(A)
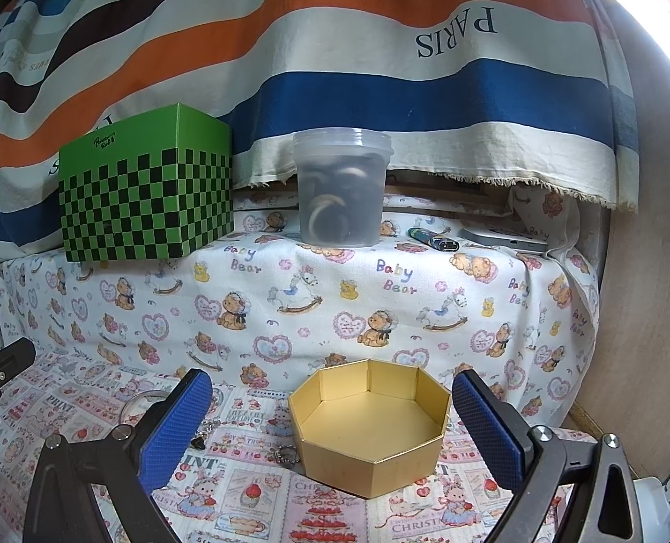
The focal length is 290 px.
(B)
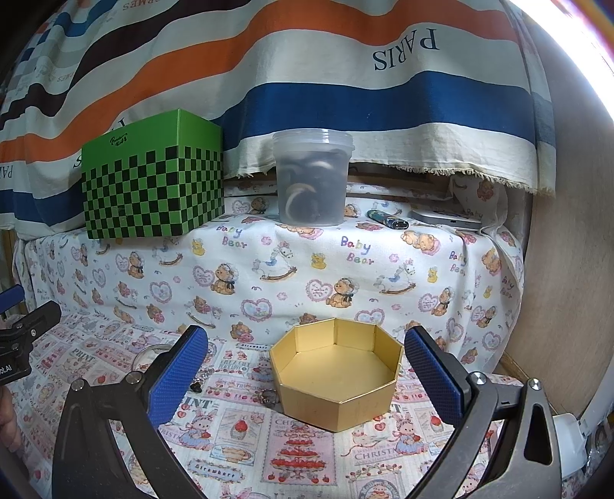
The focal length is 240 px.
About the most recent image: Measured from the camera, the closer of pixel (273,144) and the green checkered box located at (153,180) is the green checkered box located at (153,180).
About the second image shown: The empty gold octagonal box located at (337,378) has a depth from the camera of 216mm.
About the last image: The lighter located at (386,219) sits 264mm from the camera.
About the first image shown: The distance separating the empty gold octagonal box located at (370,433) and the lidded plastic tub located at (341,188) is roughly 208mm.
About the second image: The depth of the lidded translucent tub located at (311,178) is 234mm.
